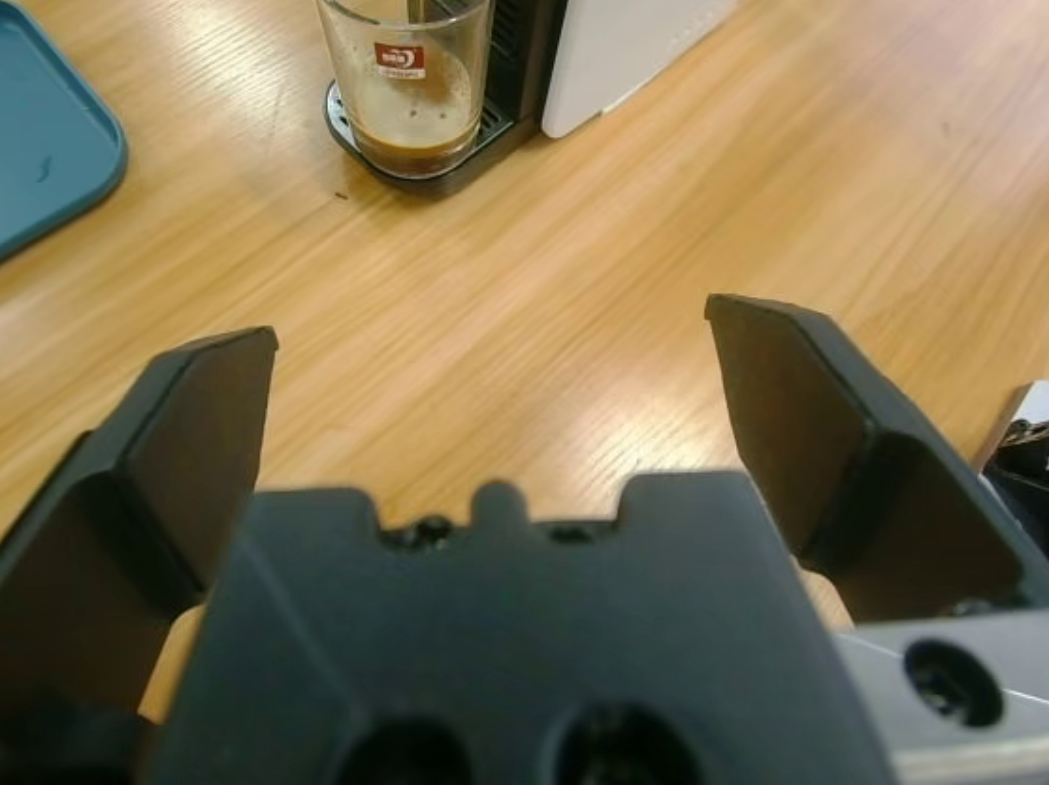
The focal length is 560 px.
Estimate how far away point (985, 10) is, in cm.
40.2
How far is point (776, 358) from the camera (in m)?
0.095
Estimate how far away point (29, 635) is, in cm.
6.1
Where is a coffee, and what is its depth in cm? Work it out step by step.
Pixel: (411, 128)
Edges: (359, 142), (471, 89)
Size in the image = √((471 − 359)² + (142 − 89)²) = 124 px
True size ≈ 5.9 cm
Depth = focal length × true size / size in the image = 560 × 5.9 / 124 = 26.6 cm
